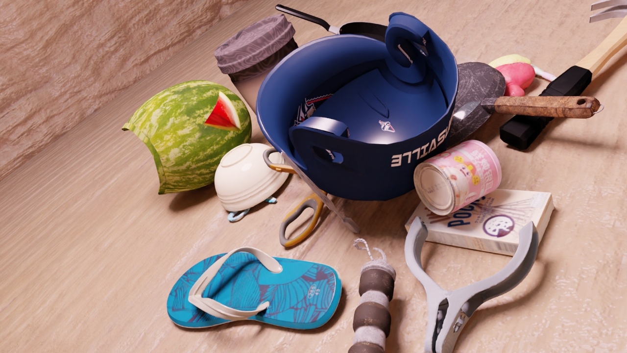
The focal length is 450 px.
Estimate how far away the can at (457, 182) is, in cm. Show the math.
Endpoints: (418, 195), (497, 156)
True size ≈ 10.1 cm
Size in the image = √((497 - 418)² + (195 - 156)²) = 88 px
Distance = focal length · true size / size in the image = 450 · 10.1 / 88 = 51.6 cm
